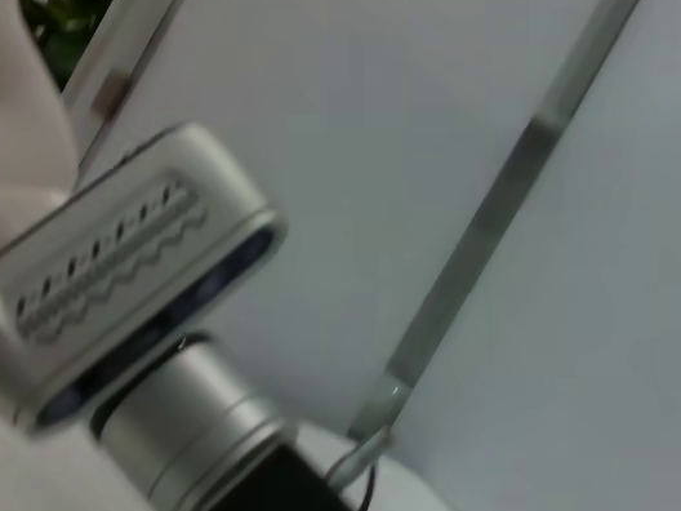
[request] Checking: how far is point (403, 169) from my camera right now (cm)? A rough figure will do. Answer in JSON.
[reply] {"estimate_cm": 86}
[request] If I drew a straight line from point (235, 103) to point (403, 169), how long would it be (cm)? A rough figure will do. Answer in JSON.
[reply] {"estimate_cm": 20}
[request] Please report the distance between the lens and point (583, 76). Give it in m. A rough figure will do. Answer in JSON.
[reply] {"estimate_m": 0.86}
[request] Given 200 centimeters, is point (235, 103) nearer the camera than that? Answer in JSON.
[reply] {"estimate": true}
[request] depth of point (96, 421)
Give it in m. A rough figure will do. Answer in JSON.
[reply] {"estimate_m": 0.27}
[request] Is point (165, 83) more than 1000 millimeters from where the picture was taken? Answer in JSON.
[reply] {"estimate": false}
